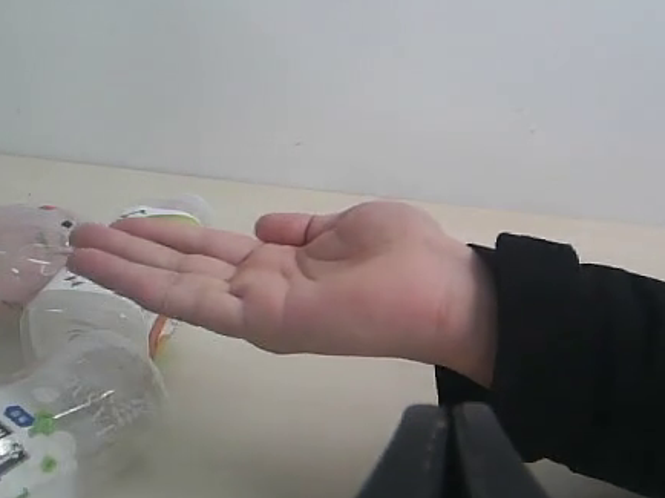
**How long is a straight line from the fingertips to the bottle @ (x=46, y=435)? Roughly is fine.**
Distance is 257 millimetres.

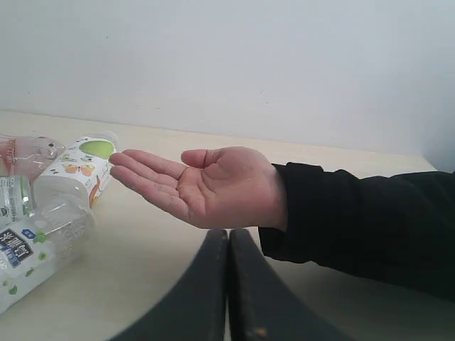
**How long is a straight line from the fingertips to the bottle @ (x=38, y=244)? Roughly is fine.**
Distance is 256 millimetres.

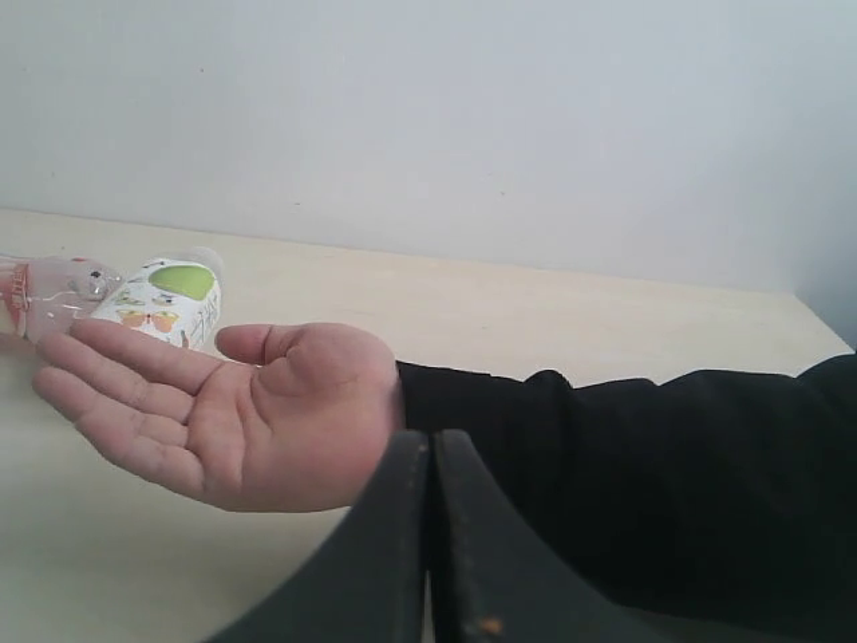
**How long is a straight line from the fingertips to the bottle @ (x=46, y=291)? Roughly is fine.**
Distance is 433 millimetres.

